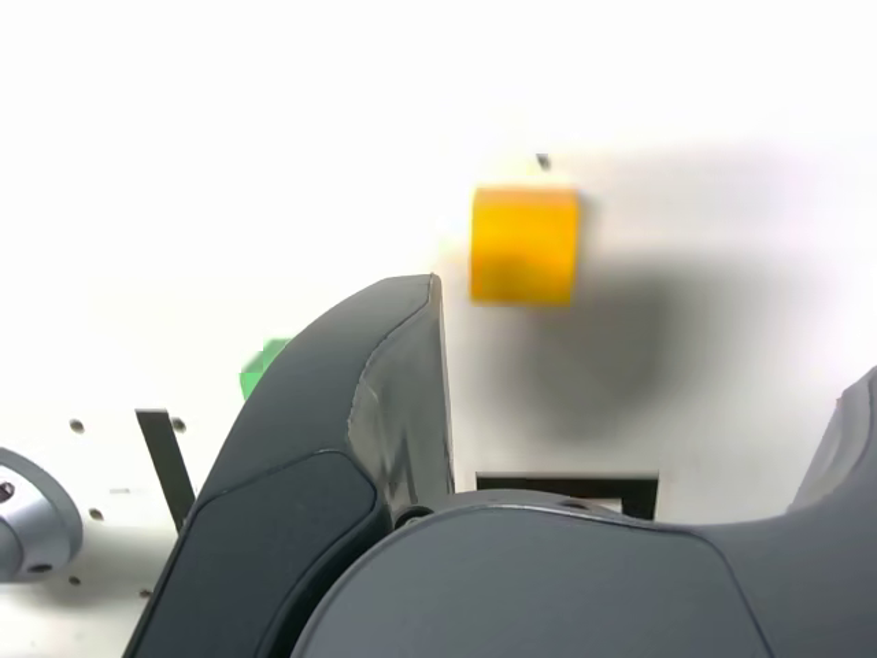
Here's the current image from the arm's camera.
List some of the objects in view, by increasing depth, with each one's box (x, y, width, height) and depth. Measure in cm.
- orange cube: [470, 185, 110, 121]; 20.1 cm
- green block: [240, 339, 52, 61]; 24.0 cm
- gray metal cylinder: [0, 448, 82, 135]; 32.4 cm

